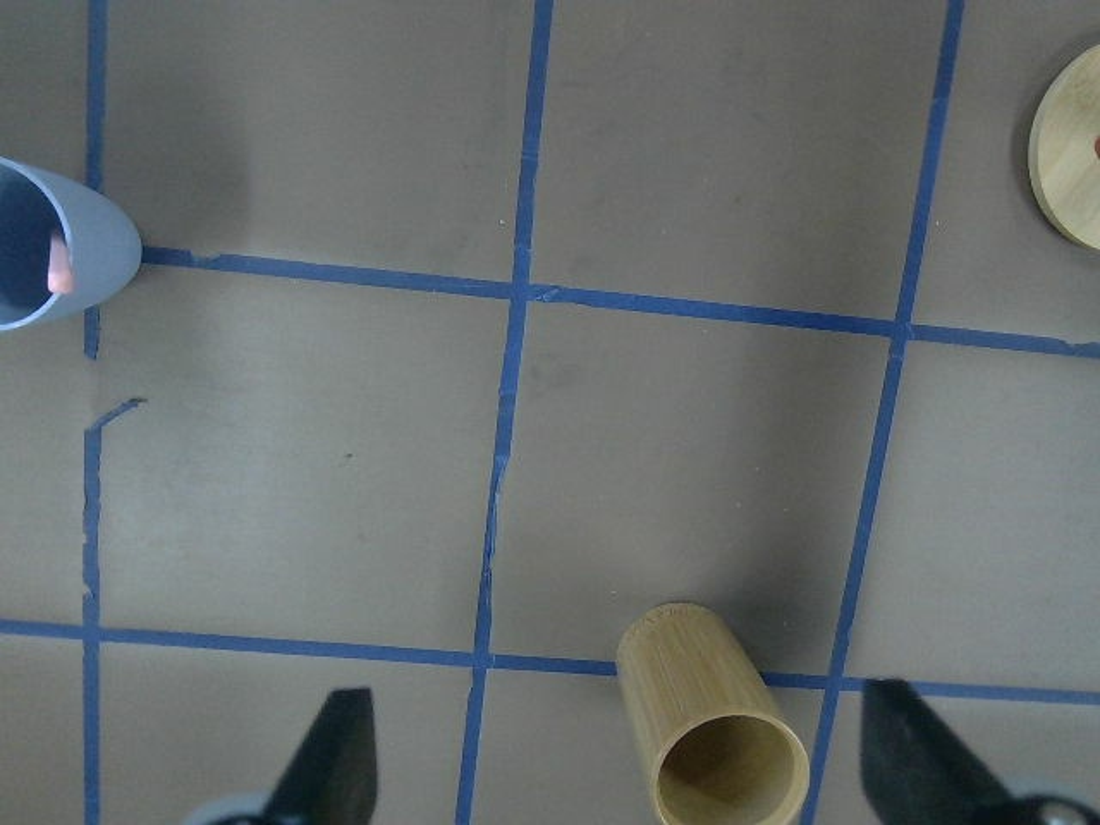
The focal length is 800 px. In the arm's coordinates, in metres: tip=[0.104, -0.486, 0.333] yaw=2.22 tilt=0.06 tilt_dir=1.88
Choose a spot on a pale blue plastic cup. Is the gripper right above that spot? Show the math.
Pale blue plastic cup: pixel (109, 241)
Going straight down, the gripper lands at: (541, 436)
Gap right in the image ≈ -0.219 m
Gap up in the image ≈ 0.116 m
Image right, in the arm's axes = (cos(yaw), sin(yaw)) = (cos(2.22), sin(2.22)) = (-0.605, 0.797)
Image up, in the arm's axes = (-sin(yaw), cos(yaw)) = (-0.797, -0.605)
Move = gap right × image right + gap up × image up = -0.219 × (-0.605, 0.797) + 0.116 × (-0.797, -0.605) = (0.040, -0.245) m
Goal = tip + move = (0.104, -0.486) + (0.040, -0.245) = (0.144, -0.731) m
Distance to move = √(0.040² + (-0.245)²) = 0.248 m
Lined up (within 0.02 m)? 0.248 ≥ 0.02, so no
